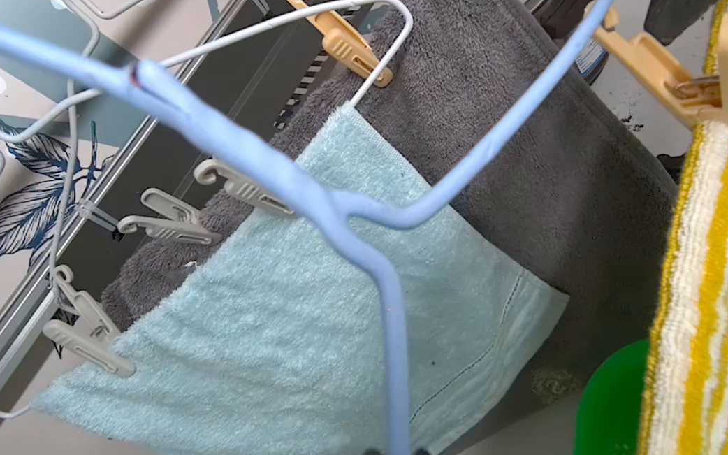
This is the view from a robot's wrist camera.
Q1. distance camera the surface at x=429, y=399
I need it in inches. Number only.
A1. 15.7

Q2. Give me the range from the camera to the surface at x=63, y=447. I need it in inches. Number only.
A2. 20.6

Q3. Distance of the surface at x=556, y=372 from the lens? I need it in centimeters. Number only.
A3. 44.6

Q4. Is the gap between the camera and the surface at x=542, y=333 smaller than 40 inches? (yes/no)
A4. Yes.

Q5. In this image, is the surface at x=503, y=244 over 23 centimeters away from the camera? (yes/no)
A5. Yes.

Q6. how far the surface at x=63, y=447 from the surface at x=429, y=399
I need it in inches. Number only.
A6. 15.5

